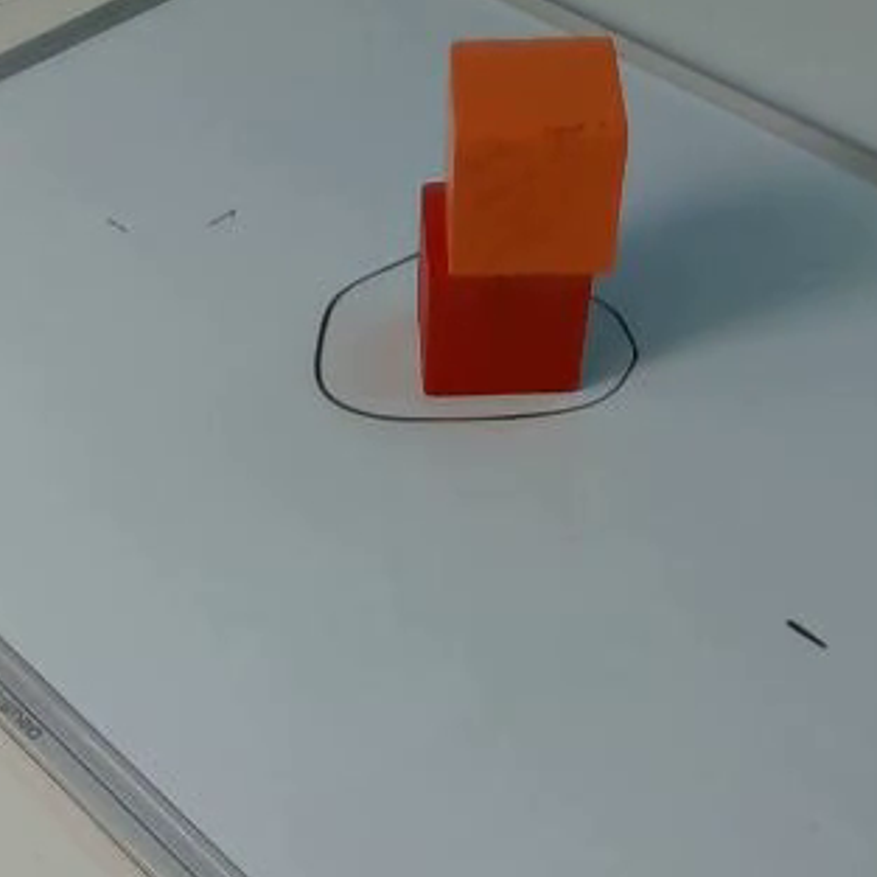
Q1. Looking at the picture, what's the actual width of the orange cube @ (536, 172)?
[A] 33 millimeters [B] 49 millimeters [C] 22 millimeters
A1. B

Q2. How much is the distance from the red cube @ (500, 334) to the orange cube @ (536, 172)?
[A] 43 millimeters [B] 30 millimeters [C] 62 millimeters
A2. C

